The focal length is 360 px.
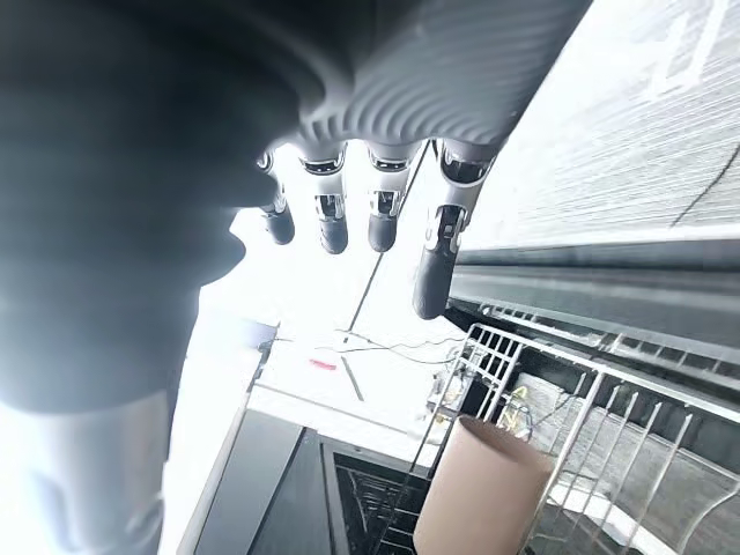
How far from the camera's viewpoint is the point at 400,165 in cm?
14.3

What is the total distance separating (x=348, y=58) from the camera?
5.9 cm

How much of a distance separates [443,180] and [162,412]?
0.110m

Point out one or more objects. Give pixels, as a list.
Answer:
- cup (480, 507)

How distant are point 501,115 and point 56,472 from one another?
108mm

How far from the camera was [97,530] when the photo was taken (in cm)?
6.7

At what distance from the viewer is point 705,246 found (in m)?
0.135

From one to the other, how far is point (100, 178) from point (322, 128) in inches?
1.89

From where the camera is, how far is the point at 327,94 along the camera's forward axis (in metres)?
0.064

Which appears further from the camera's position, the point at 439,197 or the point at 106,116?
the point at 439,197

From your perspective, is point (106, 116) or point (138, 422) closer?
point (106, 116)

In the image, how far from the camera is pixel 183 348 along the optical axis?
66 millimetres

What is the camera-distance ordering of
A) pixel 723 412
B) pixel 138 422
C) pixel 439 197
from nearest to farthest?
pixel 138 422 → pixel 439 197 → pixel 723 412

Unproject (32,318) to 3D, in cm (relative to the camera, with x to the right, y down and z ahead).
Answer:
(-4.3, 0.3, 4.9)

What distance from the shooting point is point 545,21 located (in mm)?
57

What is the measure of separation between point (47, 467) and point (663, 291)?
20.0cm

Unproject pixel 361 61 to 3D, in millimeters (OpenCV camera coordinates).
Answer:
(2, -39, 60)

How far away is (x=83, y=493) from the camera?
0.206 ft
